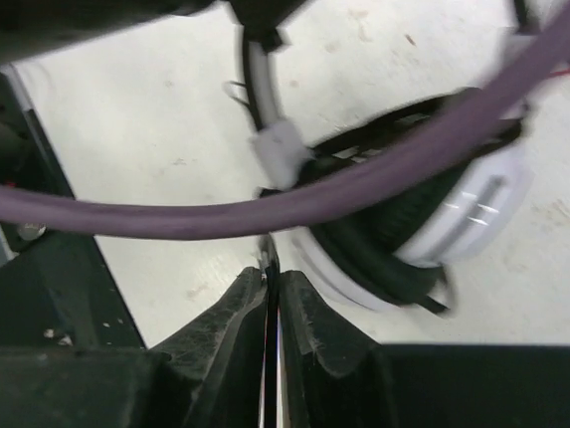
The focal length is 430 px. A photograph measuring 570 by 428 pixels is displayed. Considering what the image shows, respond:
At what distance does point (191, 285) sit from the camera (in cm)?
38.6

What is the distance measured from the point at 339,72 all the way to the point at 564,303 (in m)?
0.264

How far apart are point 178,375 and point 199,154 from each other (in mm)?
381

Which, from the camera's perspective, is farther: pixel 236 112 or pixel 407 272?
pixel 236 112

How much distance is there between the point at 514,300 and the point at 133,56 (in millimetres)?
419

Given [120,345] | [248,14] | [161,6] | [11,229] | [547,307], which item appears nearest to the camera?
[161,6]

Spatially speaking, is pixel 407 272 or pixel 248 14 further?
pixel 407 272

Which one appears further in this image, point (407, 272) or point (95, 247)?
point (95, 247)

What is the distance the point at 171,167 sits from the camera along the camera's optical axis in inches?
16.21

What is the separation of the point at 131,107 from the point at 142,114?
16mm

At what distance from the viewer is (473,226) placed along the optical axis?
202 millimetres

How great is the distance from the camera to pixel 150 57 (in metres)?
0.439

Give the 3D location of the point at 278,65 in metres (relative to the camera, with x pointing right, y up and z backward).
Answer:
(-0.007, 0.140, -0.410)

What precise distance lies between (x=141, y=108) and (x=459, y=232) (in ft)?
1.111

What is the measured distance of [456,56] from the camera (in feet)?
1.236

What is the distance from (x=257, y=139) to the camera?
0.800 feet

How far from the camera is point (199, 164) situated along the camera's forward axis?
40.6 centimetres

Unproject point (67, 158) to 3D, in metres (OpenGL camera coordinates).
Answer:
(-0.222, 0.056, -0.437)

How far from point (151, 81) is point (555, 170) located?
1.228ft

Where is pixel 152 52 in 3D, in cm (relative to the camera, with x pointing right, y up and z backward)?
(-13.5, 16.5, -44.0)

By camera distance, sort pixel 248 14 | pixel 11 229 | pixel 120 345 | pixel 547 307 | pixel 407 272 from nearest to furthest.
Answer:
pixel 248 14 < pixel 407 272 < pixel 547 307 < pixel 120 345 < pixel 11 229

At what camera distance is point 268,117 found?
239 mm

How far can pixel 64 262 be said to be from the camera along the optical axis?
412mm
